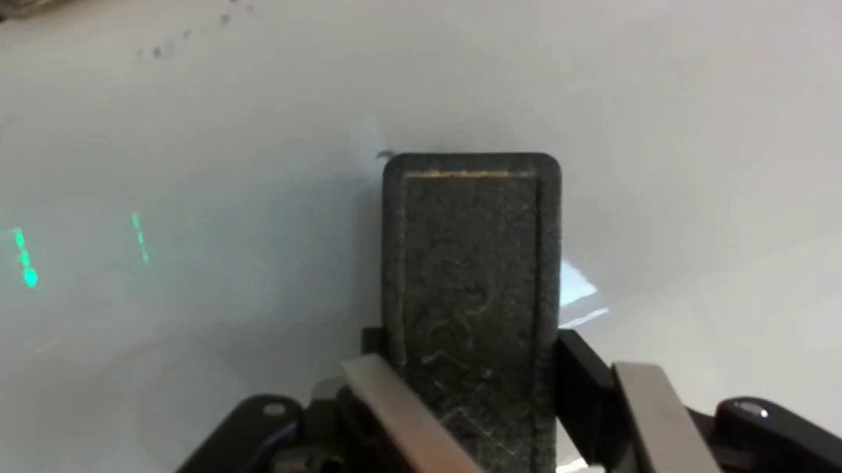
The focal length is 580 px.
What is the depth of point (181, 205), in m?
0.21
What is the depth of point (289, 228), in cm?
20.6
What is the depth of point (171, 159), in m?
0.21
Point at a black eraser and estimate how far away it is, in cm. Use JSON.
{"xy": [471, 248], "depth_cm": 15.7}
